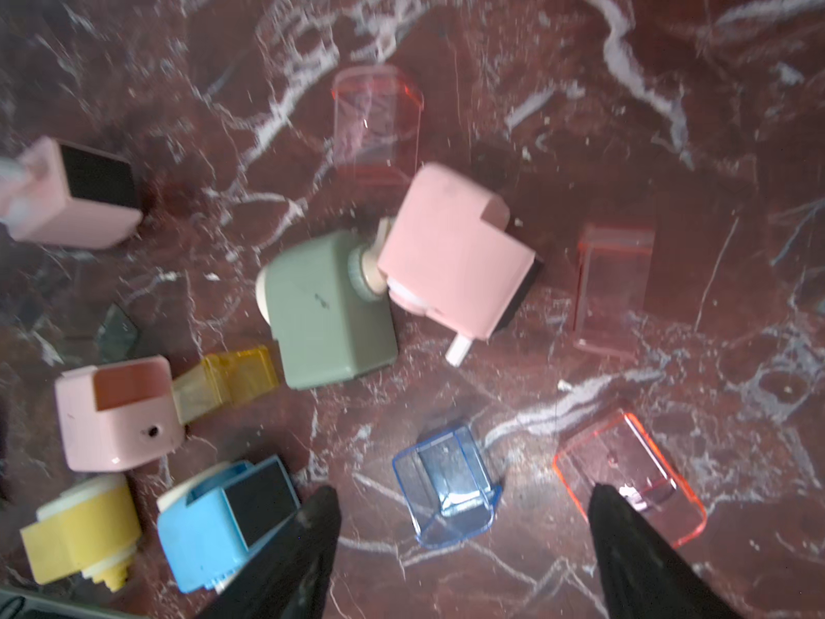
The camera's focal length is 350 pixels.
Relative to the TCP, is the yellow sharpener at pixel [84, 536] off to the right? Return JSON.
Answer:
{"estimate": false}
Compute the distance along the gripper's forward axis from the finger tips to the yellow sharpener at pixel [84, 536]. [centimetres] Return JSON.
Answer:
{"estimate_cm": 12.0}
